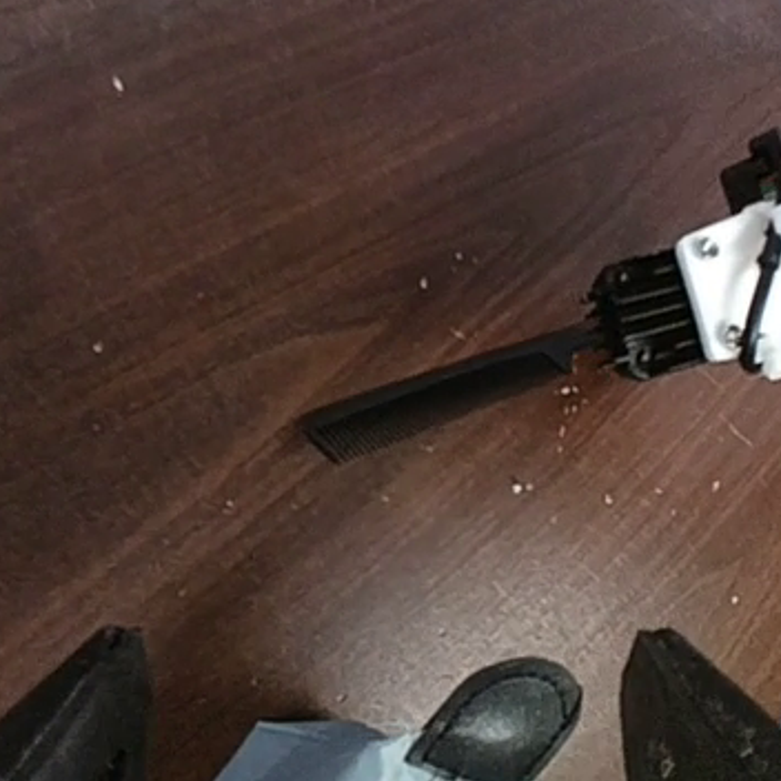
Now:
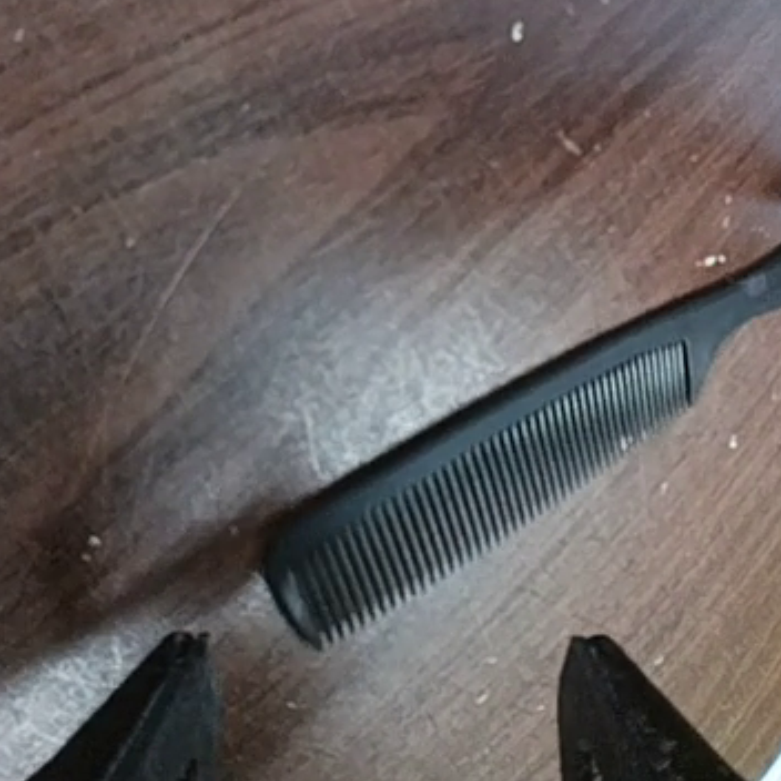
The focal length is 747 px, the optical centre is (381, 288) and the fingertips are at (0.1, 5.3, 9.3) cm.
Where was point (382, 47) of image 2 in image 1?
[354, 296]
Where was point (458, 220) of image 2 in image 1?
[399, 369]
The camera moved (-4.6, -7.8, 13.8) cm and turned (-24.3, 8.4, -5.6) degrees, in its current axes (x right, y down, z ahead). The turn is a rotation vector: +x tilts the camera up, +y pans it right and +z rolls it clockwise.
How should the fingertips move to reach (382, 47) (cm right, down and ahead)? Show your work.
Match in image 1: (354, 296)
Lens distortion: small
Without the rotation = (354, 296) rotated by (24.3, -8.4, 5.6) degrees = (250, -52)
Parallax in x = 250 - 382 = -132 px
Pixels from centre = 250 - 381 = -131 px
Depth = (focal length × move right - pixels from centre × move ahead) / parallax = (747 × (-4.6) - (-131) × 13.8) / (-132) = (-3436.2 - (-1807.8)) / (-132) = -1628.4 / (-132) = 12.3 cm
Right of the camera = (x - centre x) × depth / focal length = (382 - 381) × 12.3 / 747 = 0.0 cm
Down from the camera = (y - centre y) × depth / focal length = (47 - 288) × 12.3 / 747 = -4.0 cm
From the fingertips = (right, down, depth) - fingertips = (0.0, -4.0, 12.3) - (0.1, 5.3, 9.3) = (-0.1, -9.3, 3.0) cm
Between the fingers? no
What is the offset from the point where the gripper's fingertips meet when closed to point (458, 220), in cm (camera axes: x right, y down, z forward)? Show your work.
Match in image 1: (399, 369)
Lens distortion: small
Without the rotation = (399, 369) rotated by (24.3, -8.4, 5.6) degrees = (294, 39)
Parallax in y = 39 - 220 = -181 px
Pixels from centre = 39 - 288 = -249 px
Depth = (focal length × move down - pixels from centre × move ahead) / parallax = (747 × (-7.8) - (-249) × 13.8) / (-181) = (-5826.6 - (-3436.2)) / (-181) = -2390.4 / (-181) = 13.2 cm
Right of the camera = (x - centre x) × depth / focal length = (458 - 381) × 13.2 / 747 = 1.4 cm
Down from the camera = (y - centre y) × depth / focal length = (220 - 288) × 13.2 / 747 = -1.2 cm
From the fingertips = (right, down, depth) - fingertips = (1.4, -1.2, 13.2) - (0.1, 5.3, 9.3) = (1.3, -6.5, 3.9) cm
Between the fingers? no
